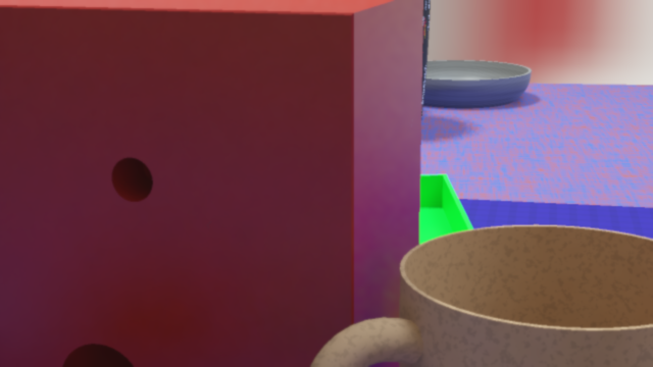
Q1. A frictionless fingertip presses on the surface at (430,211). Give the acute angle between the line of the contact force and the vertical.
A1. 1 degree

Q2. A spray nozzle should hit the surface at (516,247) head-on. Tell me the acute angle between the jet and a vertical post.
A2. 90 degrees

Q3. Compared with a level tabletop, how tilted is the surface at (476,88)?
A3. 80 degrees

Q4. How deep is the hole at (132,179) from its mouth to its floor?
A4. 17 mm

